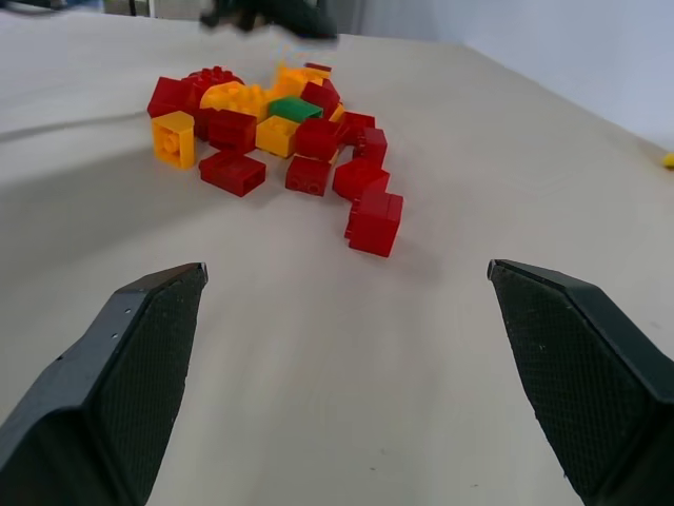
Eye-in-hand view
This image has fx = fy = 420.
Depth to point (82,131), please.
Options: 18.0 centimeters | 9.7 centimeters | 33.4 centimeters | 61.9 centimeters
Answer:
33.4 centimeters
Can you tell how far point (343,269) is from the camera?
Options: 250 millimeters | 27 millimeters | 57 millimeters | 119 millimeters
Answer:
250 millimeters
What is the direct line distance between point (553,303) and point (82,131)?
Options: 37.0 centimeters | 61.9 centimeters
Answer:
37.0 centimeters
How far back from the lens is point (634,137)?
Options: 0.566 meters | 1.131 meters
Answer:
0.566 meters
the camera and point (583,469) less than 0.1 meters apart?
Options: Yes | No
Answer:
Yes
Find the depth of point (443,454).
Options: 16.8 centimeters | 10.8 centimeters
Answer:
16.8 centimeters
